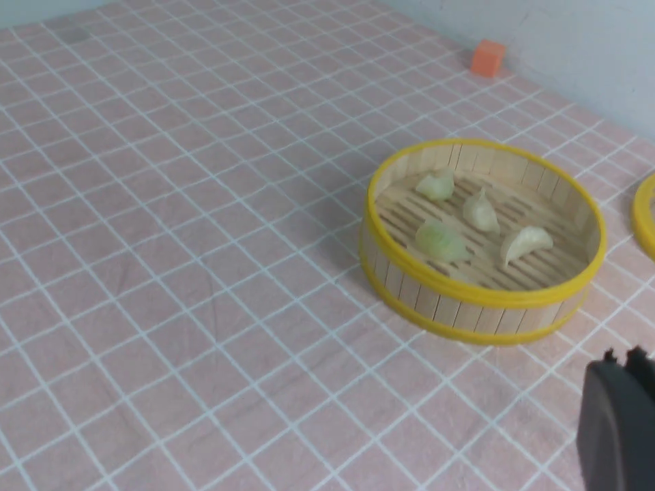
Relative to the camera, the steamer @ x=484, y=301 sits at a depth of 48.3 centimeters.
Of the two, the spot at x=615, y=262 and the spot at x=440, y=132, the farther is the spot at x=440, y=132.
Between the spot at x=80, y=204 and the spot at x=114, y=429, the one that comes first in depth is the spot at x=114, y=429.
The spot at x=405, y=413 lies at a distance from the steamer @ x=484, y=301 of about 10.8 centimeters.
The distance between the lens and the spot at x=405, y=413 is 47.5 centimeters.
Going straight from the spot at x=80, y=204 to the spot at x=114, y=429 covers 26.0 centimeters.
